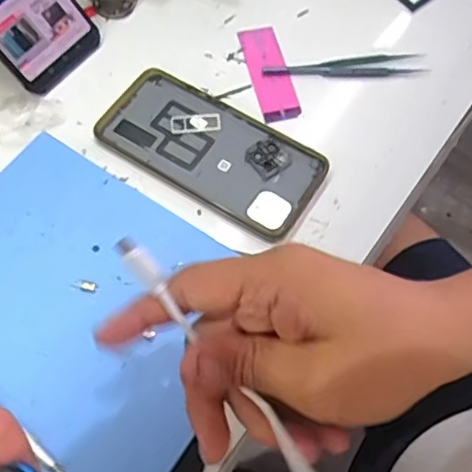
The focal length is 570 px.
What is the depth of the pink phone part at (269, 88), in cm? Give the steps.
Edges: (254, 29), (284, 120)
Real size across the line of sight ~ 7.9 cm
Size in pixels = sqrt((284 - 254)**2 + (120 - 29)**2) = 96 px
Distance from the camera = focal length * real size / size in pixels = 570 * 7.9 / 96 = 46.9 cm
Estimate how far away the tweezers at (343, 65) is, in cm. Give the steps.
Edges: (261, 74), (425, 68)
Real size across the line of sight ~ 13.4 cm
Size in pixels = sqrt((425 - 261)**2 + (74 - 68)**2) = 164 px
Distance from the camera = focal length * real size / size in pixels = 570 * 13.4 / 164 = 46.6 cm
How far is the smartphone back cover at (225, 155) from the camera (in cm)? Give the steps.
Edges: (120, 96), (307, 206)
Real size across the line of sight ~ 16.3 cm
Size in pixels = sqrt((307 - 120)**2 + (206 - 96)**2) = 217 px
Distance from the camera = focal length * real size / size in pixels = 570 * 16.3 / 217 = 42.8 cm
